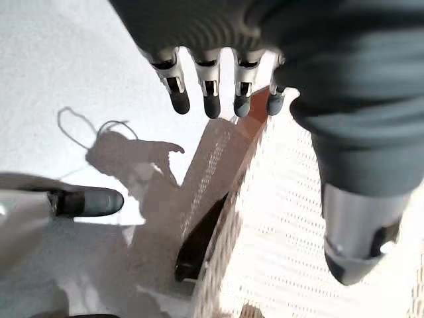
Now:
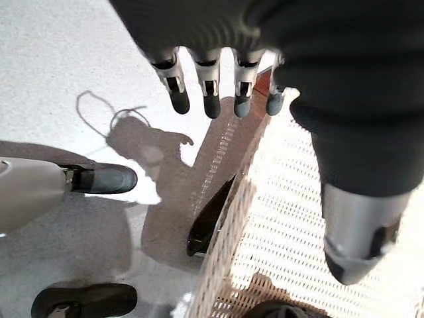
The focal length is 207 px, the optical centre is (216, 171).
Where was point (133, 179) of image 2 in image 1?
[119, 202]
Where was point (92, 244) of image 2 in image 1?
[74, 271]
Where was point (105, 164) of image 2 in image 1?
[89, 187]
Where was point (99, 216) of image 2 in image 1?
[83, 242]
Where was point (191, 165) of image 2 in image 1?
[180, 185]
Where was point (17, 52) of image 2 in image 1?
[2, 72]
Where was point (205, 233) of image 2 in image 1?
[194, 256]
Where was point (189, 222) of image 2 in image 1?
[177, 244]
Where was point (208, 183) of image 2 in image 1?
[197, 203]
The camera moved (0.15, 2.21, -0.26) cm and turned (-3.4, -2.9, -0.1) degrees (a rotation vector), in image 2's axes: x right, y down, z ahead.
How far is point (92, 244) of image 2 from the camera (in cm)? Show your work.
Match in image 1: (74, 271)
Lens distortion: small
Corrected for the turn = (74, 271) rotated by (3.4, 2.9, 0.1) degrees = (92, 253)
Disparity in y = 253 - 244 = 9 px, too small to triangulate
Depth: about 47.8 cm
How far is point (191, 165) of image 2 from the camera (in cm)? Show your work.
Match in image 1: (180, 185)
Lens distortion: small
Corrected for the turn = (180, 185) rotated by (3.4, 2.9, 0.1) degrees = (191, 173)
Disparity in y = 173 - 165 = 8 px, too small to triangulate
Depth: about 56.1 cm
